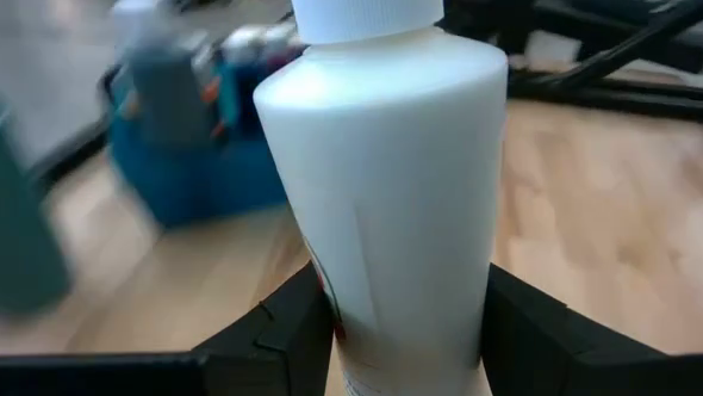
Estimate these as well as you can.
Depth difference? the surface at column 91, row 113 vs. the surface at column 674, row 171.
Around 1.772 metres.
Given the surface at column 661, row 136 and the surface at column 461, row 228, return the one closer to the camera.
The surface at column 461, row 228.
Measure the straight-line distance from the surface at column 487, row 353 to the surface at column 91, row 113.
Around 2.593 metres.
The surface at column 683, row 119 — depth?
Around 0.488 metres.
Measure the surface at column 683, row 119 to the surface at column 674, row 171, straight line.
Around 0.147 metres.
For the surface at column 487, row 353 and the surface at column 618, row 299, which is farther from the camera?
The surface at column 618, row 299.
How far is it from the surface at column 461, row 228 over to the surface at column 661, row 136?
Around 0.530 metres.
